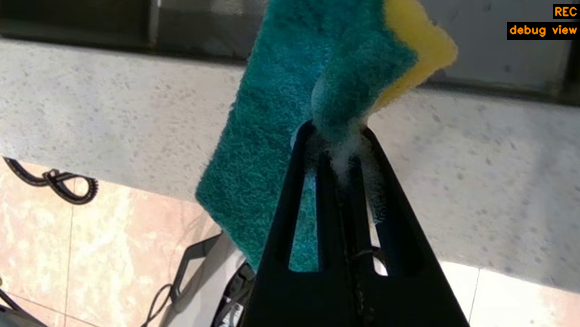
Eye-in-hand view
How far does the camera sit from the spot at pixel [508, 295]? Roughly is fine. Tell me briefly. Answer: About 105 cm from the camera.
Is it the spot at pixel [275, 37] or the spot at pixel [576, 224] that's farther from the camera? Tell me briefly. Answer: The spot at pixel [576, 224] lies farther out.
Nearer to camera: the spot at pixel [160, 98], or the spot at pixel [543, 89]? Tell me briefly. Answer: It's the spot at pixel [160, 98].
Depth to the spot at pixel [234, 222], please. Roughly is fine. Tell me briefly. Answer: Depth: 15 cm.
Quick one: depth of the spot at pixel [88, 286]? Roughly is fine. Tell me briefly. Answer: 145 cm, roughly.
